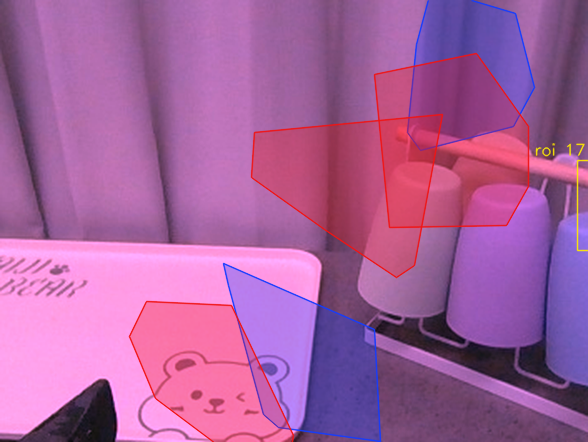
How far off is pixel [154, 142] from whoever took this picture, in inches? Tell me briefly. Approximately 27.4 inches.
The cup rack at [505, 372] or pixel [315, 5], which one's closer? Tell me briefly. The cup rack at [505, 372] is closer to the camera.
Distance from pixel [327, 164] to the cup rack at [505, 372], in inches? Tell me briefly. About 11.2 inches, straight-line.
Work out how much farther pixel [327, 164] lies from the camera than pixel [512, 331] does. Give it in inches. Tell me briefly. The gap is 8.8 inches.
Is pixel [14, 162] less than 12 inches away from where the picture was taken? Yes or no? No.
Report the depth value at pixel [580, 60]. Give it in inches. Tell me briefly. It's 25.7 inches away.
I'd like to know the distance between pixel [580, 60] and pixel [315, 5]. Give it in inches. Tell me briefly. Just about 10.6 inches.
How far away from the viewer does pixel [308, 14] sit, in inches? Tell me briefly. Around 24.5 inches.
